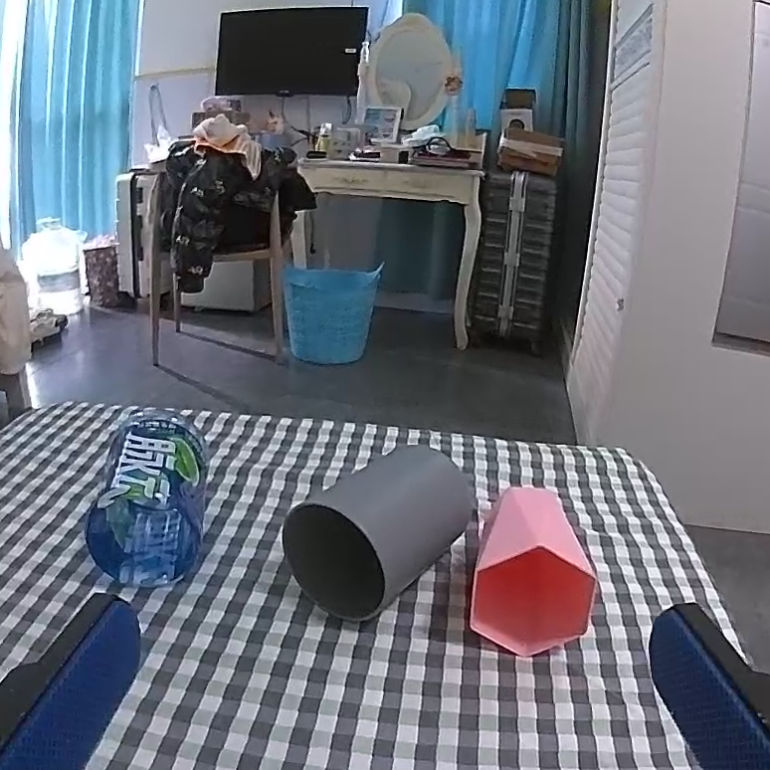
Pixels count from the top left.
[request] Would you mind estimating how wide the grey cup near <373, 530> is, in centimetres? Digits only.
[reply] 6.7
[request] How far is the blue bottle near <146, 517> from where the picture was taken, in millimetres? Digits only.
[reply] 308
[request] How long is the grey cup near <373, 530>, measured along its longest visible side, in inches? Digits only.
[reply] 4.5
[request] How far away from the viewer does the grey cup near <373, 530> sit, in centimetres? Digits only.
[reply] 29.8
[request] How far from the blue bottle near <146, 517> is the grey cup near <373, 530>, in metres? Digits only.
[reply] 0.123
